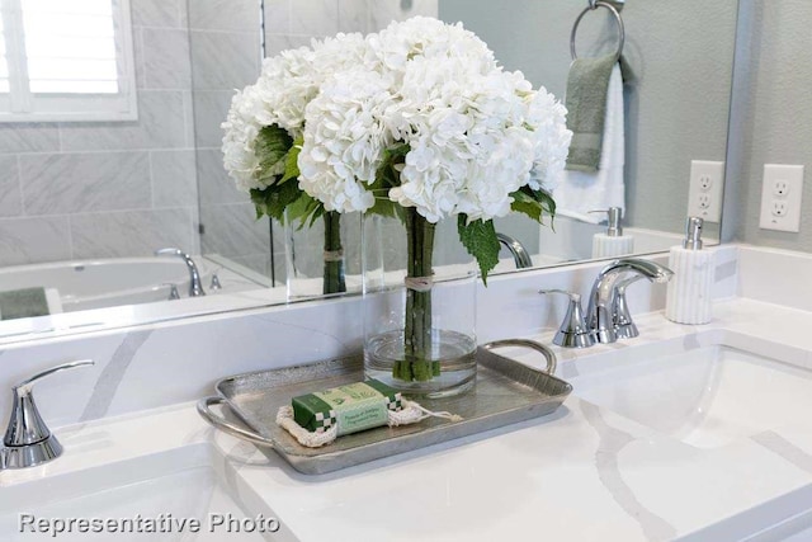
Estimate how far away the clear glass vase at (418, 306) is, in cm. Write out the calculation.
Edge pixels: (413, 208), (417, 397)
Real span: about 25.7 cm
Span in pixels = sqrt((417 - 413)^2 + (397 - 208)^2) = 189 px
Focal length: about 730 px
Distance = focal length * real span / span in pixels = 730 * 25.7 / 189 = 99.3 cm
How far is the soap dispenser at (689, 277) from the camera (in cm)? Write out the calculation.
Edge pixels: (692, 216), (687, 324)
Real span: about 20.1 cm
Span in pixels = sqrt((692 - 687)^2 + (324 - 216)^2) = 108 px
Distance = focal length * real span / span in pixels = 730 * 20.1 / 108 = 135.9 cm
